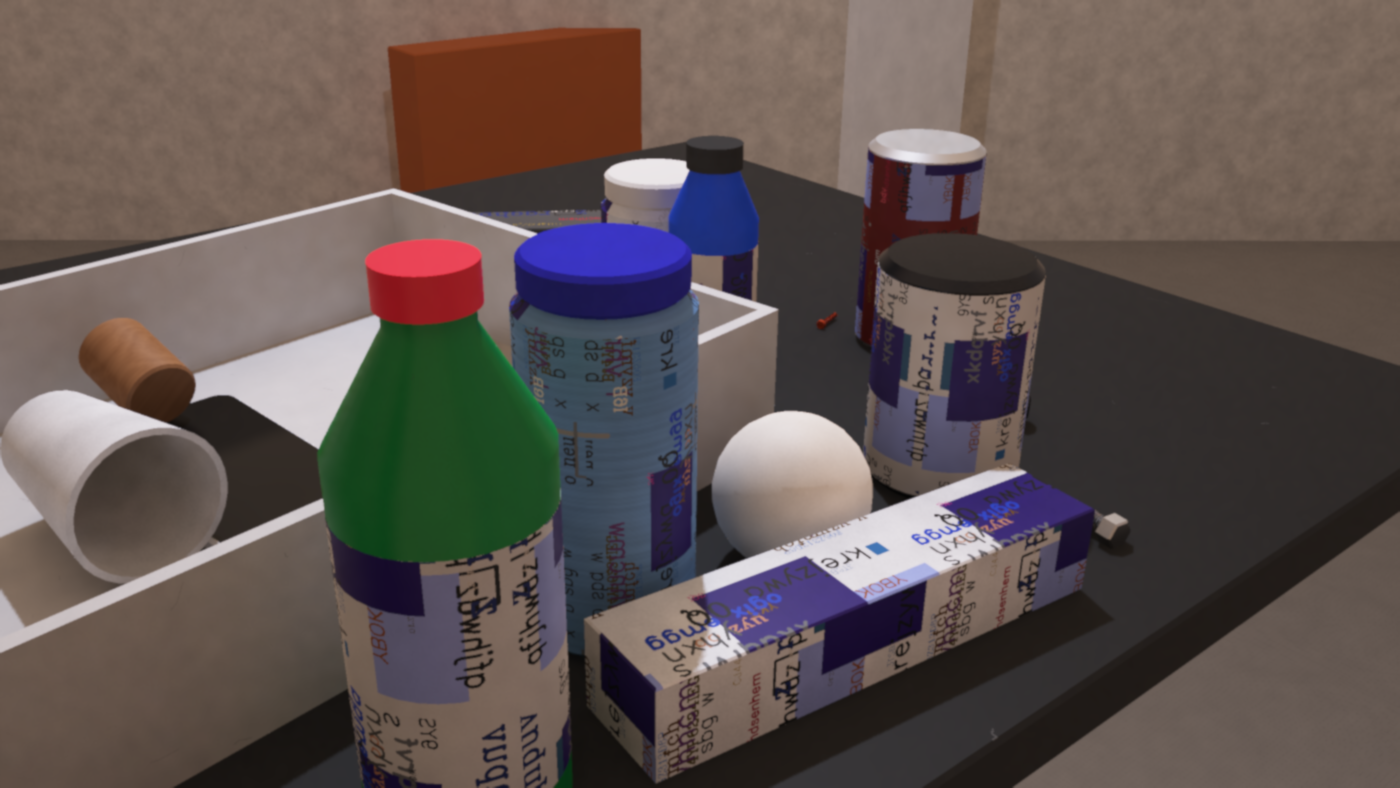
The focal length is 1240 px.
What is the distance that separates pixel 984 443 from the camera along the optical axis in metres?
0.555

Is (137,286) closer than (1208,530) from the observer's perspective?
No

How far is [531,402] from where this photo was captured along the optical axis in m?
0.346

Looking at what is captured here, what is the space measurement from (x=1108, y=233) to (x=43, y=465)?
12.600ft

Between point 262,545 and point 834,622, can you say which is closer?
point 262,545

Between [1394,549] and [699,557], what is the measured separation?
2218mm

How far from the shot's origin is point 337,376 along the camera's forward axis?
2.247 feet

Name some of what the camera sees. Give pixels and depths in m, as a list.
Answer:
- ball (788, 482): 0.482 m
- jar (614, 404): 0.413 m

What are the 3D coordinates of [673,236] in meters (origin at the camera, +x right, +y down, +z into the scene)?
(-0.009, -0.056, 0.436)

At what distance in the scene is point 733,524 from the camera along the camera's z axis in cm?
49.6

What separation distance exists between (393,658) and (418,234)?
0.450 metres

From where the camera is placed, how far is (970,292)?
523 mm

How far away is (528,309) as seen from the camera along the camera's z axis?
1.364 feet

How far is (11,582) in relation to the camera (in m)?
0.501

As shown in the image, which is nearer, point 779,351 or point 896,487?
point 896,487

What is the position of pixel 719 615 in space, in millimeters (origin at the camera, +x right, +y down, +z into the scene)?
(7, 76, 426)

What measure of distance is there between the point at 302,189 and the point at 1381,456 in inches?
141.73

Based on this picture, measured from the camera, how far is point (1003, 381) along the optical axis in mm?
545
